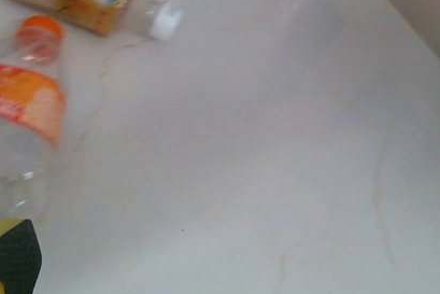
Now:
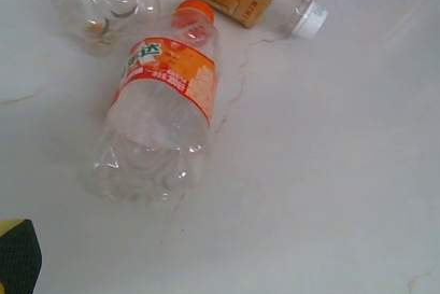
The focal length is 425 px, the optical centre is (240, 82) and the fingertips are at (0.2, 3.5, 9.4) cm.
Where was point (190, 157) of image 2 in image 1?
[29, 185]
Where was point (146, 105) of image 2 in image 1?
out of view
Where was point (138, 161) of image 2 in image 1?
out of view
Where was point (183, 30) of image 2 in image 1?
[20, 52]
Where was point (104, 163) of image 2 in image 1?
out of view
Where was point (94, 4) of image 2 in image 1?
out of view
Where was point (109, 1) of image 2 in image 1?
out of view
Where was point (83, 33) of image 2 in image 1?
out of view
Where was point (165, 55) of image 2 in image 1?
out of view
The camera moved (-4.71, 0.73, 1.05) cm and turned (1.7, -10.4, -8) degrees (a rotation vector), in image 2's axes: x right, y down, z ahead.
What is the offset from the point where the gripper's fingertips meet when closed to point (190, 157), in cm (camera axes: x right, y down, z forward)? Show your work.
Match in image 1: (29, 185)
Lens distortion: small
Without the rotation = (29, 185) rotated by (-1.7, 10.4, 8) degrees = (105, 167)
Shift in x = 105 - 190 = -85 px
Pixels from centre = 105 - 240 = -135 px
Depth = (focal length * move right - pixels from centre * move ahead) / shift = (425 * (-4.71) - (-135) * 1.05) / (-85) = (-2001.75 - (-141.75)) / (-85) = -1860 / (-85) = 21.9 cm
Right of the camera = (x - centre x) * depth / focal length = (190 - 240) * 21.9 / 425 = -2.6 cm
Down from the camera = (y - centre y) * depth / focal length = (157 - 82) * 21.9 / 425 = 3.9 cm
Offset = (right, down, depth) - fingertips = (-2.6, 3.9, 21.9) - (0.2, 3.5, 9.4) = (-2.8, 0.4, 12.5) cm
Would the fingertips close on that exact spot? no
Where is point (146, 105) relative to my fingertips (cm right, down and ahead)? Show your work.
Match in image 1: out of view, so can't triangulate
Depth: about 21.8 cm
Right of the camera = (x - centre x) * depth / focal length = (146 - 240) * 21.8 / 425 = -4.8 cm
Down from the camera = (y - centre y) * depth / focal length = (105 - 82) * 21.8 / 425 = 1.2 cm
Offset = (right, down, depth) - fingertips = (-4.8, 1.2, 21.8) - (0.2, 3.5, 9.4) = (-5.0, -2.3, 12.4) cm
Would the fingertips close on that exact spot? no
